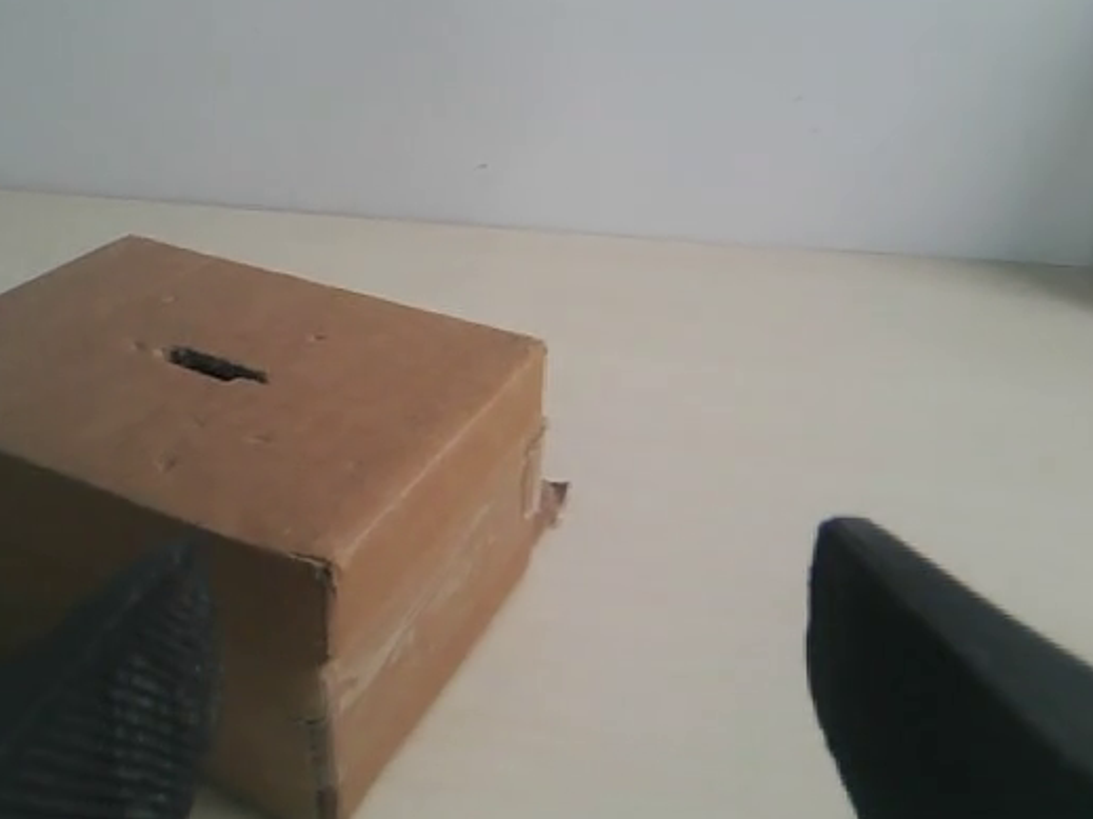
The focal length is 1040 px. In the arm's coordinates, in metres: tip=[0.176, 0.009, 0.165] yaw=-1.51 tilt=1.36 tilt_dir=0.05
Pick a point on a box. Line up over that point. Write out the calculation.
Box: at (205, 483)
Spot straight below the gripper: below the image
Gap right in the image ≈ -0.076 m
Gap up in the image ≈ 0.137 m
Image right, in the arm's axes = (cos(yaw), sin(yaw)) = (cos(-1.51), sin(-1.51)) = (0.061, -0.998)
Image up, in the arm's axes = (-sin(yaw), cos(yaw)) = (0.998, 0.061)
Move = gap right * image right + gap up * image up = -0.076 * (0.061, -0.998) + 0.137 * (0.998, 0.061) = (0.132, 0.084) m
New position = tip + move = (0.176, 0.009) + (0.132, 0.084) = (0.308, 0.093) m
Distance to move = sqrt(0.132^2 + 0.084^2) = 0.156 m
Lined up already (within 0.02 m)? 0.156 >= 0.02, so no
